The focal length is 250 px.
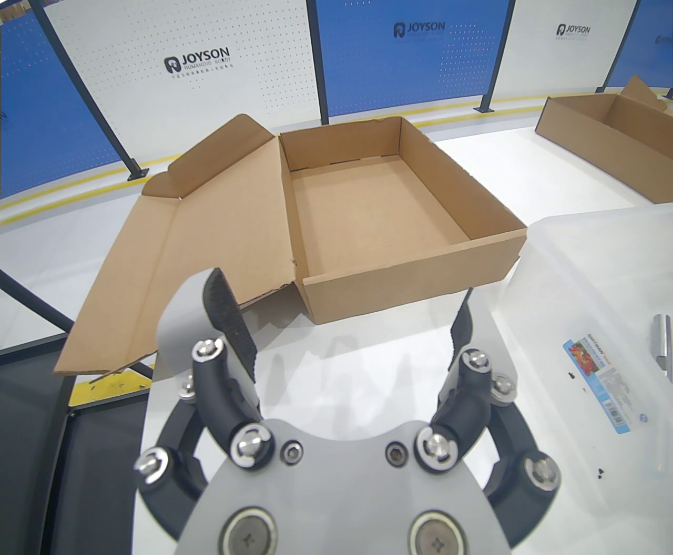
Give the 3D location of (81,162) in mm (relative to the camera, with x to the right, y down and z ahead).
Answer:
(-1580, -733, 1509)

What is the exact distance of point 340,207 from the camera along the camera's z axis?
0.383 meters

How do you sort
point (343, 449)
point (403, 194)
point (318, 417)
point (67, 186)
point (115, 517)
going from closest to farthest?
1. point (343, 449)
2. point (318, 417)
3. point (403, 194)
4. point (115, 517)
5. point (67, 186)

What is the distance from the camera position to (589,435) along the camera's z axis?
156mm

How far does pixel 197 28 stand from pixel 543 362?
6.862 ft

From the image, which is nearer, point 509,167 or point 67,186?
point 509,167

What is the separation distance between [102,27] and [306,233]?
6.376 ft

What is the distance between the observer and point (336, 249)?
32.9 centimetres

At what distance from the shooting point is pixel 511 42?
1.749m

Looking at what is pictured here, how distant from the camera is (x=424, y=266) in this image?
21.9cm

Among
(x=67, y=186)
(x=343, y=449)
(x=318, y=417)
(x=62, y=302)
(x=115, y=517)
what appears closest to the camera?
(x=343, y=449)

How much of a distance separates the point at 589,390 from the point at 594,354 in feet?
0.097

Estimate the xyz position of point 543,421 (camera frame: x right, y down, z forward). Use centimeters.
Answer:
(16.6, 11.1, 18.1)

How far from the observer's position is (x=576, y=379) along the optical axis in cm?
16.2

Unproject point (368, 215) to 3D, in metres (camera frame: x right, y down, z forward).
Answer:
(0.061, -0.088, 0.364)

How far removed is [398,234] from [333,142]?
218 millimetres

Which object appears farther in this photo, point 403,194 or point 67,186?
point 67,186

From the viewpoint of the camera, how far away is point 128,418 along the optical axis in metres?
0.762

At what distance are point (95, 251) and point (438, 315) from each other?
149.5cm

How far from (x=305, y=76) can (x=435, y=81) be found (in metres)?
0.994

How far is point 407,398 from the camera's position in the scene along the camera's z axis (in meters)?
0.207

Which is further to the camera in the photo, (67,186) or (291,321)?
(67,186)

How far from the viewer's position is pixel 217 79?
1507 millimetres
